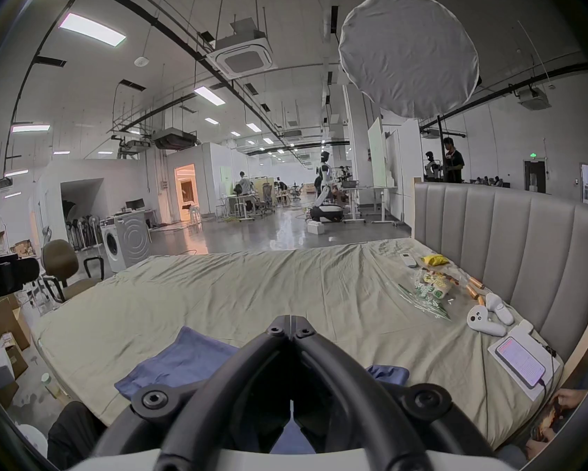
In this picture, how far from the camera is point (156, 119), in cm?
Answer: 555.9 cm
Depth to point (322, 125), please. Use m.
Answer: 7.152 m
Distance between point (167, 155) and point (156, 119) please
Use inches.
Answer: 62.5 in
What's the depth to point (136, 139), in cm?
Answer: 545.8 cm
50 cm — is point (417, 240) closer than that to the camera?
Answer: no
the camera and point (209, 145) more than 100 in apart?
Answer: yes
